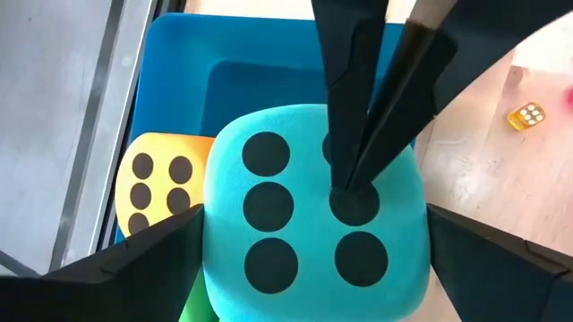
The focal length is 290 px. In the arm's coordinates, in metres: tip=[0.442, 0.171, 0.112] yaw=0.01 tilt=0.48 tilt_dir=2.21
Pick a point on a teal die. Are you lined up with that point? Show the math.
Teal die: pixel (304, 223)
Where the gripper would land: (315, 214)
Offset right in the image ≈ -0.001 m
Offset up in the image ≈ -0.001 m
Image right, in the arm's axes = (cos(yaw), sin(yaw)) = (cos(0.01), sin(0.01)) = (1.000, 0.010)
Image up, in the arm's axes = (-sin(yaw), cos(yaw)) = (-0.010, 1.000)
Move = offset right × image right + offset up × image up = -0.001 × (1.000, 0.010) + (-0.001) × (-0.010, 1.000) = (-0.001, -0.001) m
New position = tip + move = (0.442, 0.171) + (-0.001, -0.001) = (0.441, 0.170) m
Distance to move = √((-0.001)² + (-0.001)²) = 0.001 m
Lined up (within 0.02 m)? 0.001 < 0.02, so yes
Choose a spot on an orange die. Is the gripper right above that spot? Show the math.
Orange die: pixel (148, 187)
Where the gripper would land: (315, 214)
Offset right in the image ≈ -0.115 m
Offset up in the image ≈ 0.007 m
Image right, in the arm's axes = (cos(yaw), sin(yaw)) = (cos(0.01), sin(0.01)) = (1.000, 0.010)
Image up, in the arm's axes = (-sin(yaw), cos(yaw)) = (-0.010, 1.000)
Move = offset right × image right + offset up × image up = -0.115 × (1.000, 0.010) + 0.007 × (-0.010, 1.000) = (-0.115, 0.006) m
New position = tip + move = (0.442, 0.171) + (-0.115, 0.006) = (0.327, 0.177) m
Distance to move = √((-0.115)² + 0.006²) = 0.115 m
Lined up (within 0.02 m)? 0.115 ≥ 0.02, so no
